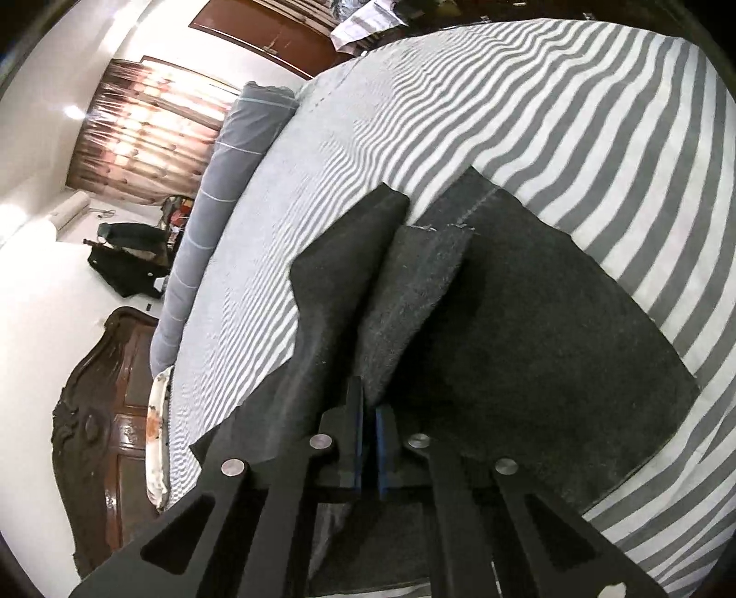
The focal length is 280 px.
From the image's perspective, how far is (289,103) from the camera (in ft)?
2.35

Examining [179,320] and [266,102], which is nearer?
[266,102]

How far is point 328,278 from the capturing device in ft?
0.44

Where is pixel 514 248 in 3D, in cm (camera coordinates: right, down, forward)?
(5.2, -2.2, 8.7)

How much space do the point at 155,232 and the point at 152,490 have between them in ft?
6.60

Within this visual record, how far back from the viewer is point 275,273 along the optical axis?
0.28 metres

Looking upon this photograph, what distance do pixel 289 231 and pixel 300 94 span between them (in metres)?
0.91

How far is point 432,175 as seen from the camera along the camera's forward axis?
0.14m

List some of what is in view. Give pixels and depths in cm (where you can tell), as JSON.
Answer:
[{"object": "pants", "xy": [528, 331], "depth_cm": 7.9}, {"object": "dark carved wooden headboard", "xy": [106, 413]}, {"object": "grey-and-white striped sheet", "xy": [528, 101], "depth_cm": 9.7}]

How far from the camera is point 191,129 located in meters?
2.15

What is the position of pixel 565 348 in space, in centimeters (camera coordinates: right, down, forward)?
(5.9, 1.1, 6.8)

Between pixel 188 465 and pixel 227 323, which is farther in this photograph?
pixel 188 465

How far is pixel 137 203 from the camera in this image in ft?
7.82

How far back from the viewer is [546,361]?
0.237 feet

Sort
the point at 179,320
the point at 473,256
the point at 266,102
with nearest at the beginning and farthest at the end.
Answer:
the point at 473,256
the point at 266,102
the point at 179,320

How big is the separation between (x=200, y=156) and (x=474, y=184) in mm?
3356

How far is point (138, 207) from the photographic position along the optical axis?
241.8cm

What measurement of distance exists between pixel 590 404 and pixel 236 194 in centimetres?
100.7
